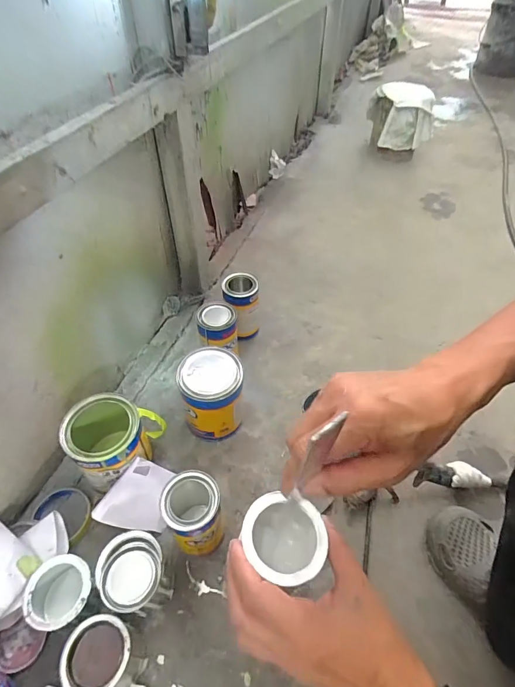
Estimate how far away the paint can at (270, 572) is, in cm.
36.5
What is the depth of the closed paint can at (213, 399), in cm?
65.6
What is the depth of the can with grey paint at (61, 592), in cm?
49.1
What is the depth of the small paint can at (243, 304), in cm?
79.2
